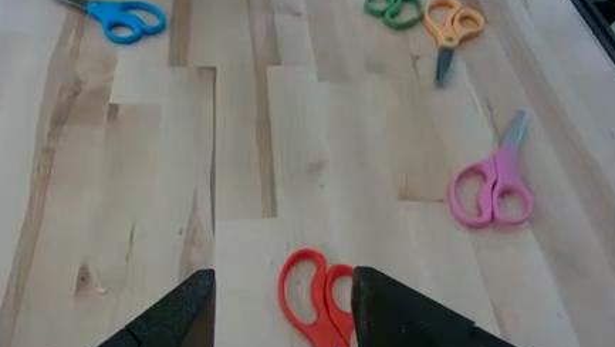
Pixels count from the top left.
Prompt: If this shot were displayed unmirrored, unlike a selfie preview, is the red scissors at 328,332 on the right or left of the pink scissors at 499,168?
Options: right | left
Response: left

Prompt: If a vertical crop line were drawn between the pink scissors at 499,168 and the blue scissors at 111,12, which side, left or right, should you keep to retain the pink scissors at 499,168?
Options: left | right
Response: right

Prompt: If the image were rotated 180 degrees, which side of the blue scissors at 111,12 would the red scissors at 328,332 be on, right or left?
Options: left | right
Response: left

